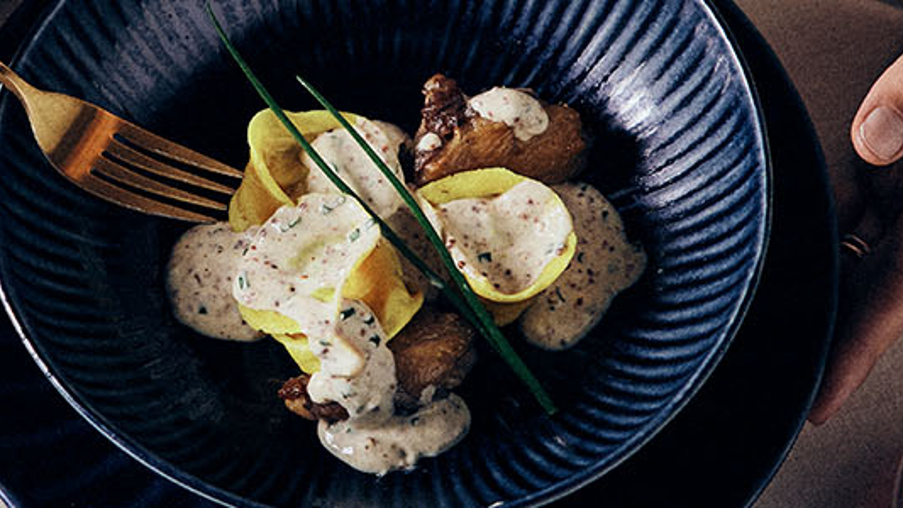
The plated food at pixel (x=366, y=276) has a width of 12.2 cm.
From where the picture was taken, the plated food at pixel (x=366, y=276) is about 42.1 cm away.
